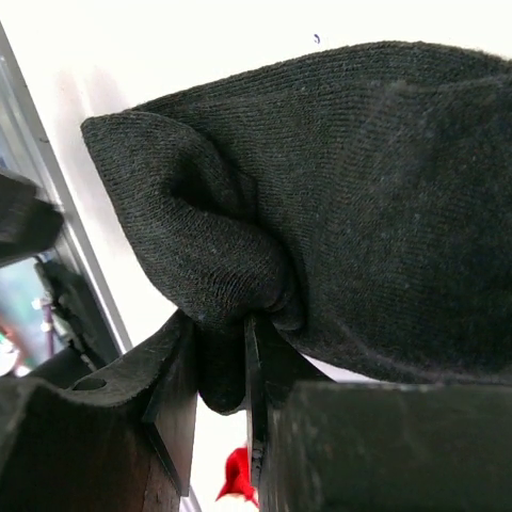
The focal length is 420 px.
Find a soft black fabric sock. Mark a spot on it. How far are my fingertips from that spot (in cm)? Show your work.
Where the fingertips would meet: at (223, 306), depth ≈ 14.9 cm
Soft black fabric sock: at (369, 194), depth ≈ 8.5 cm
Forward = object depth − fingertip depth = 8.5 − 14.9 = -6.4 cm
Right of the fingertips ≈ 3.2 cm
Down from the fingertips ≈ -3.1 cm
Total distance = √(forward² + right² + down²) = √((-6.4)² + 3.2² + (-3.1)²) = 7.8 cm
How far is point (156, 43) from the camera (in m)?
0.129
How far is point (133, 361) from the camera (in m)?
0.088
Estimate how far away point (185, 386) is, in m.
0.103
